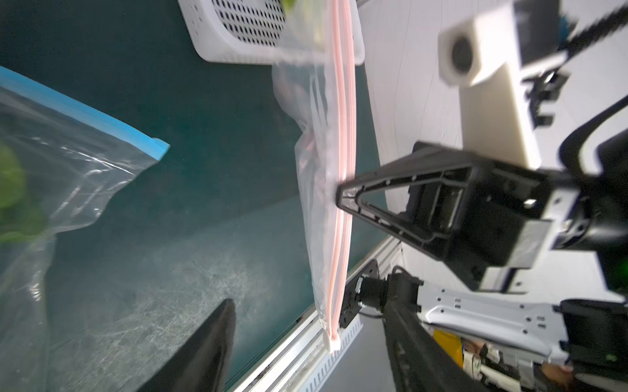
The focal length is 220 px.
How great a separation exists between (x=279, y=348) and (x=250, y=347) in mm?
58

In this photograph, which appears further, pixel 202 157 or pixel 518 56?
pixel 202 157

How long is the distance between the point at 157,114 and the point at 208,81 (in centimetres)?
8.5

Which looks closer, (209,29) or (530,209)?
(530,209)

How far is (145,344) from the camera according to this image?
0.233m

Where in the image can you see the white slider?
(332, 345)

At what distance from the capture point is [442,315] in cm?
40.1

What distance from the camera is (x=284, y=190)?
39.4 centimetres

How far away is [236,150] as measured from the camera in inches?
13.03

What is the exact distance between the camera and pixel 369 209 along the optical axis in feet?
0.457

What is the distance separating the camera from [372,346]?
1.877 feet

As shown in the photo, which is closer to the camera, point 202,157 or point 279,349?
point 202,157

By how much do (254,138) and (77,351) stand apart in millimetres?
292

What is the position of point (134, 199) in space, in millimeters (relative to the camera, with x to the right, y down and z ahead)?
(-189, 10, 237)

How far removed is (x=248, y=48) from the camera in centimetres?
23.8

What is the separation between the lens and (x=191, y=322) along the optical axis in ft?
0.877

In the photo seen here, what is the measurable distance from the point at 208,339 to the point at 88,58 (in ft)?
0.953

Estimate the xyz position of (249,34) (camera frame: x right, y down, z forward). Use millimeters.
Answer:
(-101, -238, 360)
